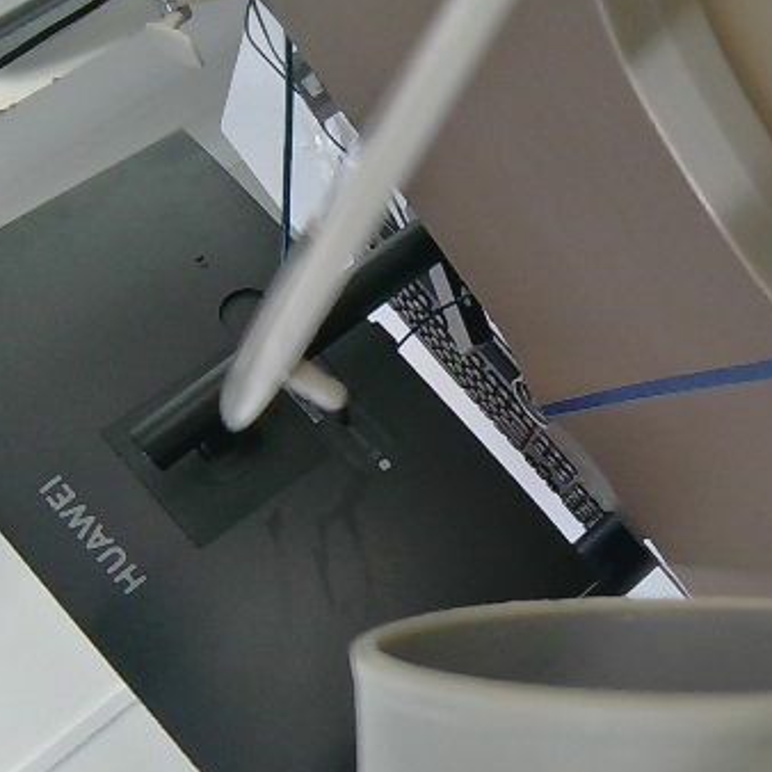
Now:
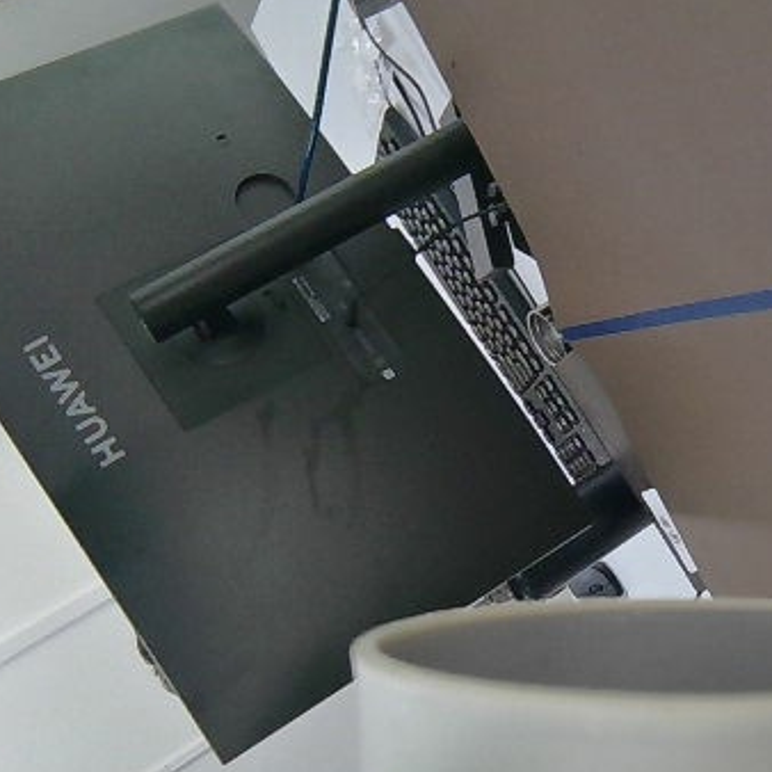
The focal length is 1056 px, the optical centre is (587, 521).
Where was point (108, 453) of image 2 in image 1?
[130, 580]
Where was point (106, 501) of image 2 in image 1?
[133, 625]
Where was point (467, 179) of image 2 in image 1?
[439, 267]
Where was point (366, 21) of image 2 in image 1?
[324, 122]
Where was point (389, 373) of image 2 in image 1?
[385, 464]
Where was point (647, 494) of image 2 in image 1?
[646, 542]
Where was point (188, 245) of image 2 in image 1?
[181, 369]
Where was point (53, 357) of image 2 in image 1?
[68, 495]
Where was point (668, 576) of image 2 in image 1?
hidden
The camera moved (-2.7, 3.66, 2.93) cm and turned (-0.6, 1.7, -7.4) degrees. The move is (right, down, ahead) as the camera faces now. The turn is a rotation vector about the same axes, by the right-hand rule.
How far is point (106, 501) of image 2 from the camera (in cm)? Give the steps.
Same point in image 1: (133, 625)
Lens distortion: small
Without the rotation = (133, 625) rotated by (0.6, -1.7, 7.4) degrees = (87, 553)
Disparity in y = 553 - 501 = 52 px
Pixels from centre = 553 - 521 = 32 px
Depth = (focal length * move down - pixels from centre * move ahead) / disparity = (1056 * 3.66 - 32 * 2.93) / 52 = (3864.96 - 93.76) / 52 = 3771.2 / 52 = 72.5 cm
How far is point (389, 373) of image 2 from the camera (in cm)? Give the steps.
Same point in image 1: (385, 464)
Lens distortion: small
Without the rotation = (385, 464) rotated by (0.6, -1.7, 7.4) degrees = (362, 425)
Disparity in y = 425 - 373 = 52 px
Pixels from centre = 425 - 521 = -96 px
Depth = (focal length * move down - pixels from centre * move ahead) / disparity = (1056 * 3.66 - (-96) * 2.93) / 52 = (3864.96 - (-281.28)) / 52 = 4146.24 / 52 = 79.7 cm
